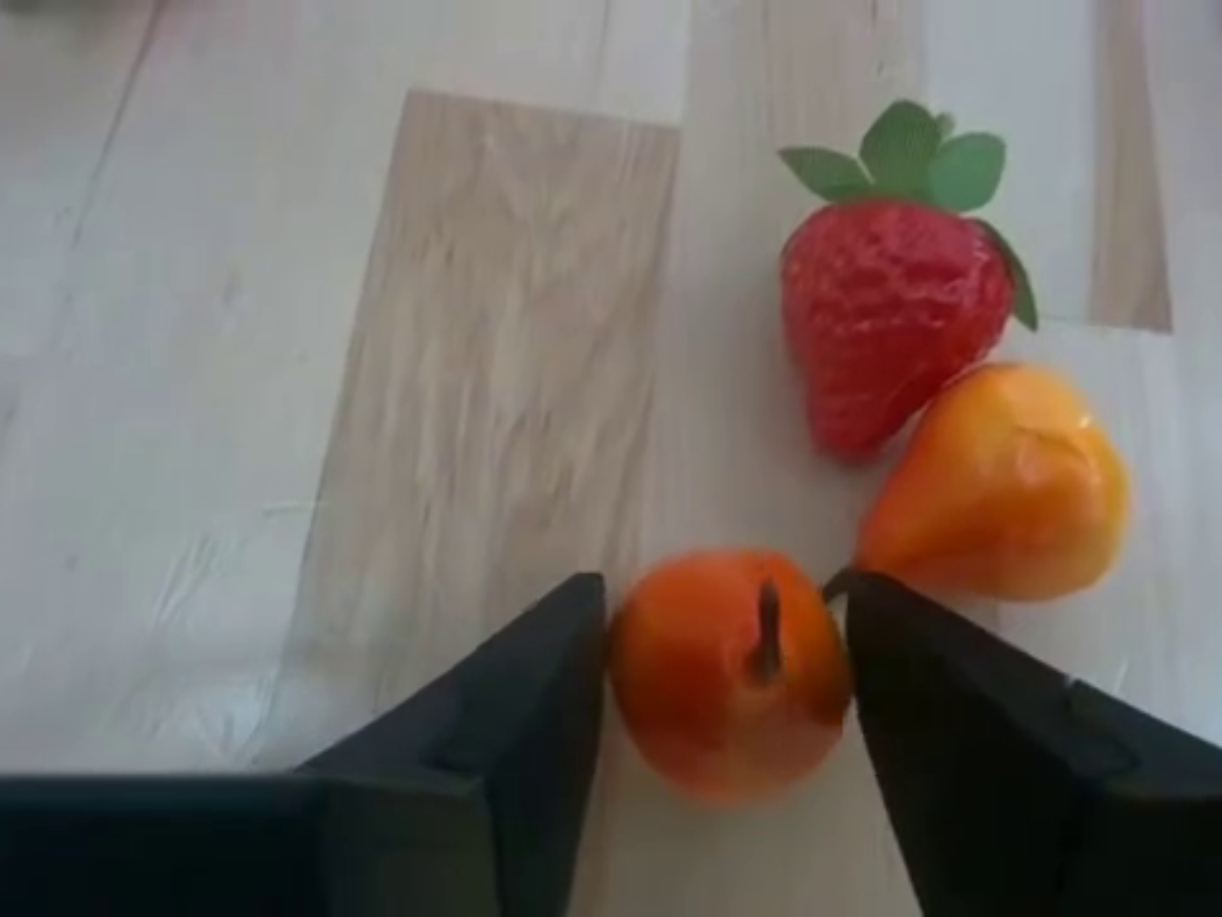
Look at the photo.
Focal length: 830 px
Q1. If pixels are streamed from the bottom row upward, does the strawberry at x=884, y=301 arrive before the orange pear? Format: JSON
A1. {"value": "no"}

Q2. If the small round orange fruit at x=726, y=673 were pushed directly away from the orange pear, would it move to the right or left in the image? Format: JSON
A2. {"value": "left"}

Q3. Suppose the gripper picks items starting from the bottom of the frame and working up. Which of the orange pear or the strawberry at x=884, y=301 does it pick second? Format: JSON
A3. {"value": "the strawberry"}

